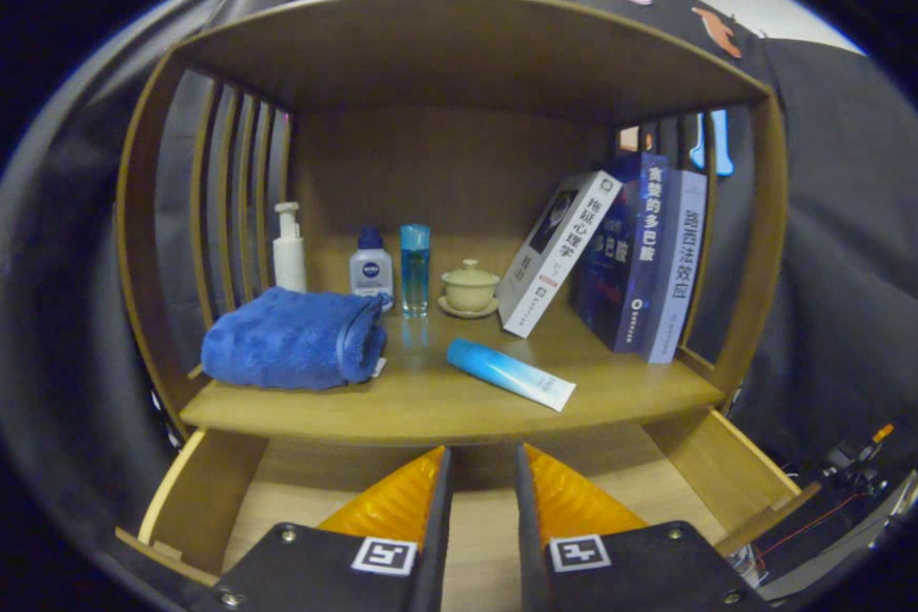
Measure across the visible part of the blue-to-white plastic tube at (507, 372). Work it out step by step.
Real span ≈ 12.5 cm
Endpoints: (447, 348), (569, 398)
Span in the image = √((569 - 447)² + (398 - 348)²) = 132 px
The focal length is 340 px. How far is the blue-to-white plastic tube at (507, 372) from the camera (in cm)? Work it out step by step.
Distance = focal length · real span / span in the image = 340 · 12.5 / 132 = 32.2 cm
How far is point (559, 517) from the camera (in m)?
0.084
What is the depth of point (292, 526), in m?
0.064
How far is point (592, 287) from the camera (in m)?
0.463
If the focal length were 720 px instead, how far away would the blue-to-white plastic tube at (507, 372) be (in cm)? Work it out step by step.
Distance = focal length · real span / span in the image = 720 · 12.5 / 132 = 68.2 cm
